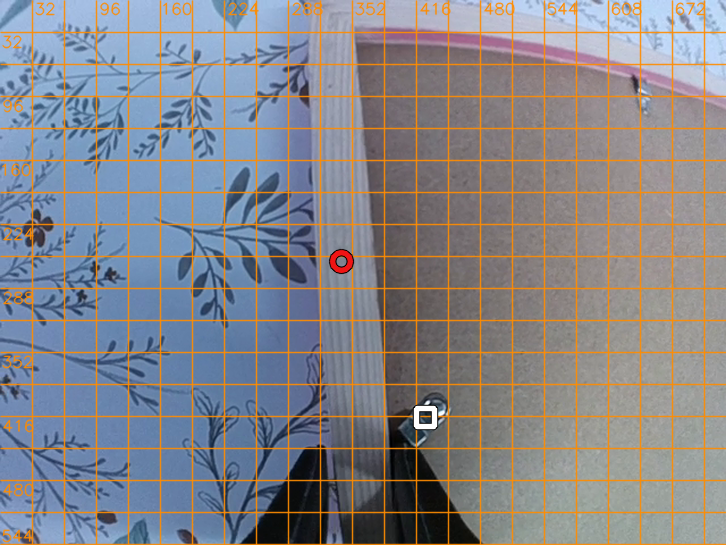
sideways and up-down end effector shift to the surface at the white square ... 2 centimeters right / 0 centimeters up
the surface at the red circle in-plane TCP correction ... 1 centimeter left / 4 centimeters up
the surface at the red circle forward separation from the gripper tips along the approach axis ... 3 centimeters
